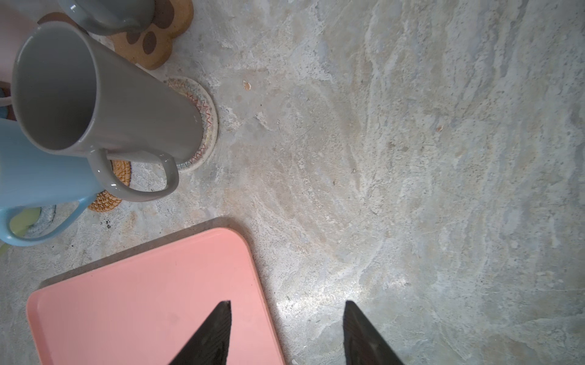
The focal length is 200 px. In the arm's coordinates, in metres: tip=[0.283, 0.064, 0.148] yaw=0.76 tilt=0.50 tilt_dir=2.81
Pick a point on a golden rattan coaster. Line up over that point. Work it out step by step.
Golden rattan coaster: pixel (106, 202)
Spot straight below the gripper: (310, 241)
Error right in the picture ≈ -0.278 m
Error up in the picture ≈ 0.040 m
Picture right, in the arm's axes = (cos(yaw), sin(yaw)) = (cos(0.76), sin(0.76)) = (0.725, 0.689)
Picture up, in the arm's axes = (-sin(yaw), cos(yaw)) = (-0.689, 0.725)
Move = error right · picture right + error up · picture up = -0.278 · (0.725, 0.689) + 0.040 · (-0.689, 0.725) = (-0.229, -0.163) m
Target = tip + move = (0.283, 0.064) + (-0.229, -0.163) = (0.054, -0.099) m
Distance to move = √((-0.229)² + (-0.163)²) = 0.281 m
Lined up to begin with (within 0.02 m)? 0.281 ≥ 0.02, so no
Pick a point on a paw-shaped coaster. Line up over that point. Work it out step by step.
Paw-shaped coaster: pixel (147, 47)
Spot straight below the gripper: (310, 241)
Error right in the picture ≈ -0.197 m
Error up in the picture ≈ 0.219 m
Picture right, in the arm's axes = (cos(yaw), sin(yaw)) = (cos(0.76), sin(0.76)) = (0.725, 0.689)
Picture up, in the arm's axes = (-sin(yaw), cos(yaw)) = (-0.689, 0.725)
Move = error right · picture right + error up · picture up = -0.197 · (0.725, 0.689) + 0.219 · (-0.689, 0.725) = (-0.294, 0.023) m
Target = tip + move = (0.283, 0.064) + (-0.294, 0.023) = (-0.011, 0.087) m
Distance to move = √((-0.294)² + 0.023²) = 0.295 m
Lined up to begin with (within 0.02 m)? 0.295 ≥ 0.02, so no
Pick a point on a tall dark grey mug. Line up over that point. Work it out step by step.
Tall dark grey mug: pixel (78, 89)
Spot straight below the gripper: (310, 241)
Error right in the picture ≈ -0.186 m
Error up in the picture ≈ 0.135 m
Picture right, in the arm's axes = (cos(yaw), sin(yaw)) = (cos(0.76), sin(0.76)) = (0.725, 0.689)
Picture up, in the arm's axes = (-sin(yaw), cos(yaw)) = (-0.689, 0.725)
Move = error right · picture right + error up · picture up = -0.186 · (0.725, 0.689) + 0.135 · (-0.689, 0.725) = (-0.228, -0.030) m
Target = tip + move = (0.283, 0.064) + (-0.228, -0.030) = (0.055, 0.034) m
Distance to move = √((-0.228)² + (-0.030)²) = 0.230 m
Lined up to begin with (within 0.02 m)? 0.230 ≥ 0.02, so no
